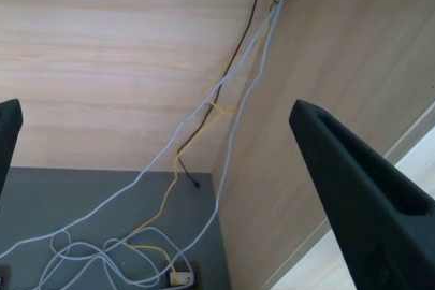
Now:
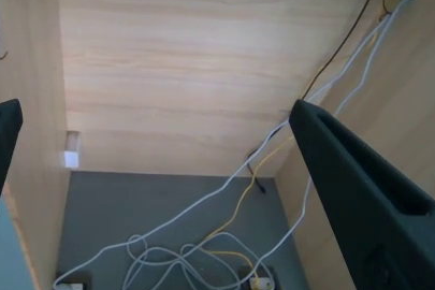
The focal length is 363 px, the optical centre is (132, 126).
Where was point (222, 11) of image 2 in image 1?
[117, 3]
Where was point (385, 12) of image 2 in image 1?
[273, 2]
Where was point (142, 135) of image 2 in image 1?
[68, 130]
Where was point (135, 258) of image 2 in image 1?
[56, 252]
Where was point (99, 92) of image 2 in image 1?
[15, 87]
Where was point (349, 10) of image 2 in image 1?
[245, 1]
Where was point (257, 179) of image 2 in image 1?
[188, 174]
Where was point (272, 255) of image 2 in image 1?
[193, 248]
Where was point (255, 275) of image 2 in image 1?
[172, 268]
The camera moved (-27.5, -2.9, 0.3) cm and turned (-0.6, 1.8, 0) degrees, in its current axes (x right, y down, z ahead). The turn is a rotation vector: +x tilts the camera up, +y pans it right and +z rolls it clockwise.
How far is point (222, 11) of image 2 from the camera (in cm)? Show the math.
Same point in image 1: (117, 3)
Lens distortion: small
Without the rotation = (117, 3) rotated by (0.6, -1.8, 0) degrees = (105, -1)
Parallax in x = 105 - 222 = -117 px
Pixels from centre = 105 - 132 = -27 px
Depth = (focal length * move right - pixels from centre * move ahead) / parallax = (363 * (-27.5) - (-27) * 0.3) / (-117) = (-9982.5 - (-8.1)) / (-117) = -9974.4 / (-117) = 85.3 cm
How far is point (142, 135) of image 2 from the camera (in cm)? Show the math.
Same point in image 1: (68, 130)
Lens distortion: small
Without the rotation = (68, 130) rotated by (0.6, -1.8, 0) degrees = (56, 126)
Parallax in x = 56 - 142 = -86 px
Pixels from centre = 56 - 132 = -76 px
Depth = (focal length * move right - pixels from centre * move ahead) / parallax = (363 * (-27.5) - (-76) * 0.3) / (-86) = (-9982.5 - (-22.8)) / (-86) = -9959.7 / (-86) = 115.8 cm
